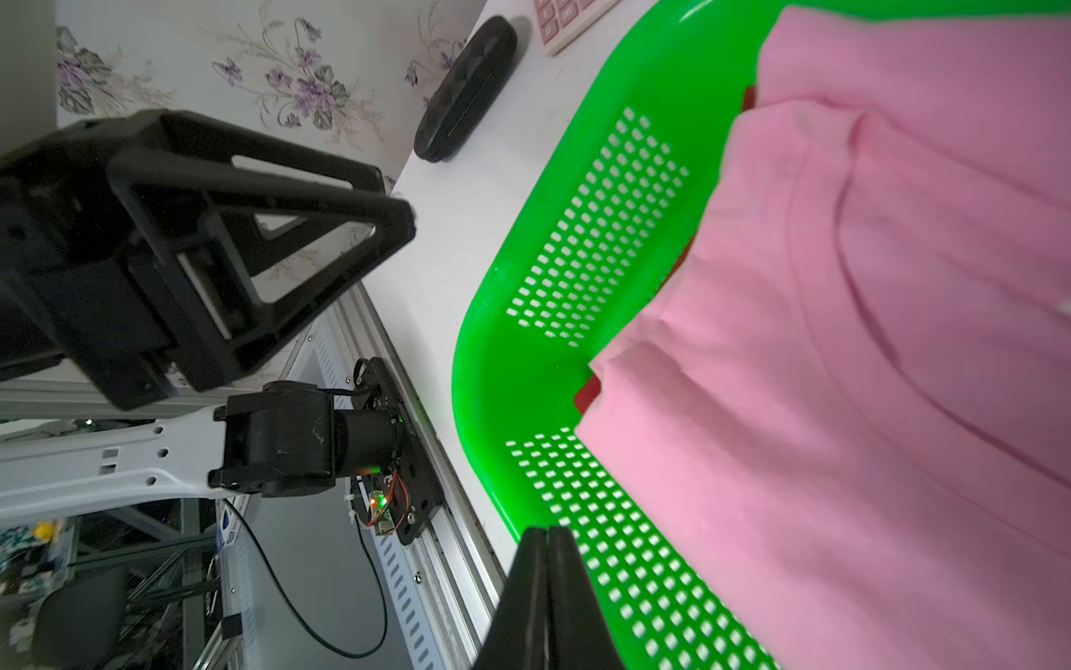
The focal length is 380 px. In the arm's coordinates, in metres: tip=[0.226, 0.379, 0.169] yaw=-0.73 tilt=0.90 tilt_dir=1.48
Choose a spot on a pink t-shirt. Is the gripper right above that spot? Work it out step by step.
Pink t-shirt: at (868, 347)
Where the gripper would land: (661, 496)
Gap right in the picture ≈ 0.077 m
Gap up in the picture ≈ 0.055 m
Picture right, in the arm's axes = (cos(yaw), sin(yaw)) = (cos(-0.73), sin(-0.73)) = (0.745, -0.667)
Picture up, in the arm's axes = (-sin(yaw), cos(yaw)) = (0.667, 0.745)
Move = gap right · picture right + gap up · picture up = 0.077 · (0.745, -0.667) + 0.055 · (0.667, 0.745) = (0.094, -0.010) m
New position = tip + move = (0.226, 0.379) + (0.094, -0.010) = (0.320, 0.369) m
Length of the move = √(0.094² + (-0.010)²) = 0.095 m
Lined up (within 0.02 m)? 0.095 ≥ 0.02, so no
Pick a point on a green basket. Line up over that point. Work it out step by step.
Green basket: at (497, 302)
Where the gripper would land: (661, 496)
Gap right in the picture ≈ -0.084 m
Gap up in the picture ≈ 0.092 m
Picture right, in the arm's axes = (cos(yaw), sin(yaw)) = (cos(-0.73), sin(-0.73)) = (0.745, -0.667)
Picture up, in the arm's axes = (-sin(yaw), cos(yaw)) = (0.667, 0.745)
Move = gap right · picture right + gap up · picture up = -0.084 · (0.745, -0.667) + 0.092 · (0.667, 0.745) = (-0.001, 0.125) m
New position = tip + move = (0.226, 0.379) + (-0.001, 0.125) = (0.225, 0.504) m
Length of the move = √((-0.001)² + 0.125²) = 0.125 m
Already lined up (within 0.02 m)? 0.125 ≥ 0.02, so no
